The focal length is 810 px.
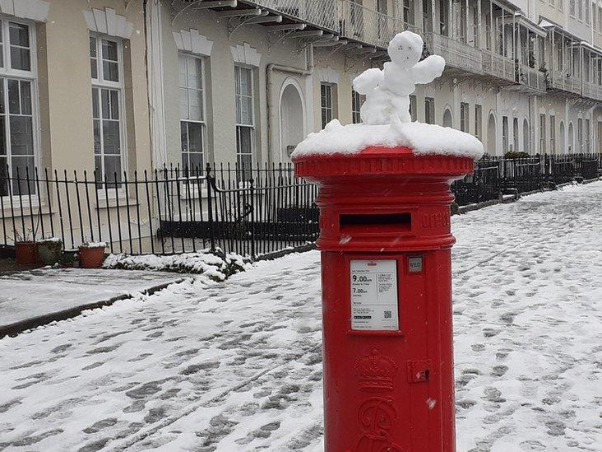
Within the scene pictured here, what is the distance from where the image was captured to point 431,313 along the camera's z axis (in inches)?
114

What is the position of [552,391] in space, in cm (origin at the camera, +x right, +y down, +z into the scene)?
(156, 103, 495)

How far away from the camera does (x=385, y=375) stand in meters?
2.89

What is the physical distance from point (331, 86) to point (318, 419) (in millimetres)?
16457

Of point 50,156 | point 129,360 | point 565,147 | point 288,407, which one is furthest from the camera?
point 565,147

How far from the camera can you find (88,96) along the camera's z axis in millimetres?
12150

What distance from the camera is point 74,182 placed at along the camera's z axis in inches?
413

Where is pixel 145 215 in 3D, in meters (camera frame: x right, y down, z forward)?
(-2.54, -0.18, 13.38)

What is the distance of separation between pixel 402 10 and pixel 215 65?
10.2 meters

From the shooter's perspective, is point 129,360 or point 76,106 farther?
point 76,106

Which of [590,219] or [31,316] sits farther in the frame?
[590,219]

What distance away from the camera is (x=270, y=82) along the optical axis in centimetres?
1698

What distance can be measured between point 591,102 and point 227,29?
34.1 metres

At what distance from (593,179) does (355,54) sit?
19.0m

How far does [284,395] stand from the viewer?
5.08 meters

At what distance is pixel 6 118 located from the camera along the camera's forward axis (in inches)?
435

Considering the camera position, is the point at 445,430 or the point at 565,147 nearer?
the point at 445,430

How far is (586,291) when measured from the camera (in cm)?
835

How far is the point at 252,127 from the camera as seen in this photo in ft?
54.9

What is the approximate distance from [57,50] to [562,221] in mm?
10641

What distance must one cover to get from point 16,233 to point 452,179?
8.79 m

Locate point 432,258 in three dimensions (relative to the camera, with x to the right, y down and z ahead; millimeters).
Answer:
(471, 118, 2877)

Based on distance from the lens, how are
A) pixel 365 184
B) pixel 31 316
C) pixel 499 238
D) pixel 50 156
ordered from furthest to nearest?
pixel 499 238 → pixel 50 156 → pixel 31 316 → pixel 365 184
